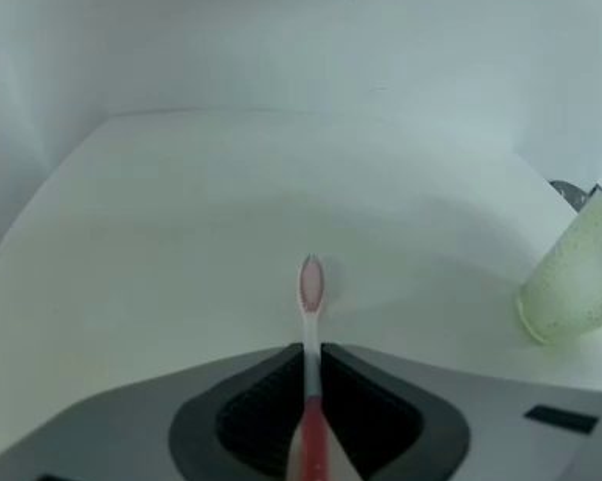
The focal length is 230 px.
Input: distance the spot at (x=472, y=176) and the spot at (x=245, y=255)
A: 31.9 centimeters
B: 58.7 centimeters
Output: A: 31.9 centimeters
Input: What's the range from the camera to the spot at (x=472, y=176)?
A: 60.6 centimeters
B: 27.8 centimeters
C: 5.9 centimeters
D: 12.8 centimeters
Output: B: 27.8 centimeters
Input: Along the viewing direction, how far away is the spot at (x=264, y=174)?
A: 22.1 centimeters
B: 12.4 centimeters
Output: A: 22.1 centimeters
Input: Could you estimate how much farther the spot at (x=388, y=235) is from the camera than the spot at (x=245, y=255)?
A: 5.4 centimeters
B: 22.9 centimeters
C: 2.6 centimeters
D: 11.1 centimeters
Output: C: 2.6 centimeters
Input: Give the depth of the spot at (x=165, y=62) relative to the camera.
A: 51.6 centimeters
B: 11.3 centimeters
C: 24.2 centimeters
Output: C: 24.2 centimeters
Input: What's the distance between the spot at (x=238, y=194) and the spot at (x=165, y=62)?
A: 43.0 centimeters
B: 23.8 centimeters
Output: B: 23.8 centimeters
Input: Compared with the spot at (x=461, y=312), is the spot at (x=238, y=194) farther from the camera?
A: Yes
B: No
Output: A: Yes
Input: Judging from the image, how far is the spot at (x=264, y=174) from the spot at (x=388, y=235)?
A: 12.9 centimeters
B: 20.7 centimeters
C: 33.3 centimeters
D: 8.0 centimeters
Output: A: 12.9 centimeters
